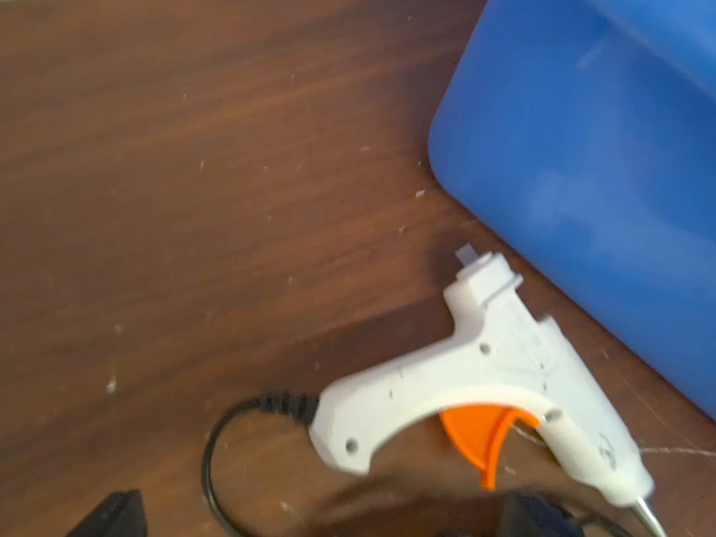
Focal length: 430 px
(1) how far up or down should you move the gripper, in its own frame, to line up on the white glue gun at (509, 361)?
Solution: down: 2.2 centimeters
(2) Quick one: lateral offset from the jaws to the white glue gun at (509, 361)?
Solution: right: 7.6 centimeters
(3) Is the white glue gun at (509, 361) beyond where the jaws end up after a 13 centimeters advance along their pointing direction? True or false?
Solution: false
